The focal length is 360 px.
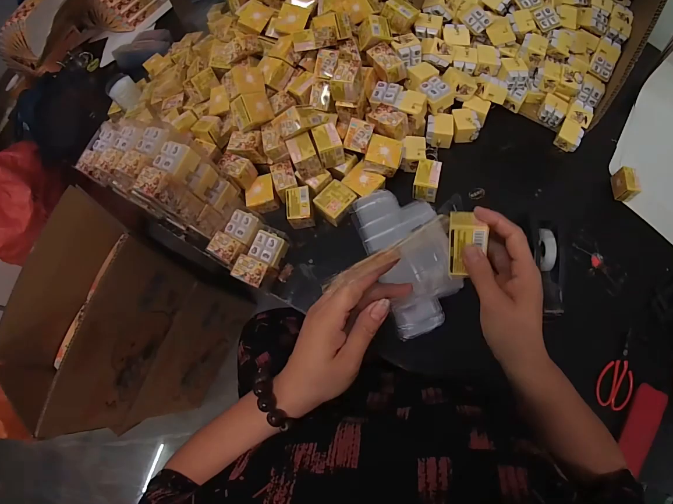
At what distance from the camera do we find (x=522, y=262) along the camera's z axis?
280mm

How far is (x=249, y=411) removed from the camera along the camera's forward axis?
301 millimetres

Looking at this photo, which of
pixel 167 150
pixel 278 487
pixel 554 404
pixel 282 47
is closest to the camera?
pixel 278 487

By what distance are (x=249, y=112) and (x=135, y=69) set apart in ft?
1.903

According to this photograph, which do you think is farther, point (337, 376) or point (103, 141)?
point (103, 141)

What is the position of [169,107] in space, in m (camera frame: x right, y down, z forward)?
(-0.309, -0.272, 0.572)

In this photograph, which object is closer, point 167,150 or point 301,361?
point 301,361

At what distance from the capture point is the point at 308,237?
0.544m

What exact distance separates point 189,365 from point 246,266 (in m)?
0.550

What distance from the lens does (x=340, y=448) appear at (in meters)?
0.253

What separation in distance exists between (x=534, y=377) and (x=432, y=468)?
121mm

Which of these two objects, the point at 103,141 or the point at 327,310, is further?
the point at 103,141

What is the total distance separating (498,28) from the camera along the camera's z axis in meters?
0.464

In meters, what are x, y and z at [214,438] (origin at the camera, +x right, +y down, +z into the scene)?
(-0.123, 0.179, 0.302)

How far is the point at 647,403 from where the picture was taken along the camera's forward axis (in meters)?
0.357

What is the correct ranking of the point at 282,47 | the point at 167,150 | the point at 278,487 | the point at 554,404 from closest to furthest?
1. the point at 278,487
2. the point at 554,404
3. the point at 167,150
4. the point at 282,47

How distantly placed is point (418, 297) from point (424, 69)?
14.02 inches

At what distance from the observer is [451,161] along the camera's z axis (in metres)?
0.551

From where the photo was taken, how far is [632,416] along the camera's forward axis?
358 millimetres

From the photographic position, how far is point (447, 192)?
1.763ft

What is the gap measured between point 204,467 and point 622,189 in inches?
28.00

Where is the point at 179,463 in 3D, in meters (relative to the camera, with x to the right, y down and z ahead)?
(-0.172, 0.217, 0.304)

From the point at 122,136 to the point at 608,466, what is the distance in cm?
72.5
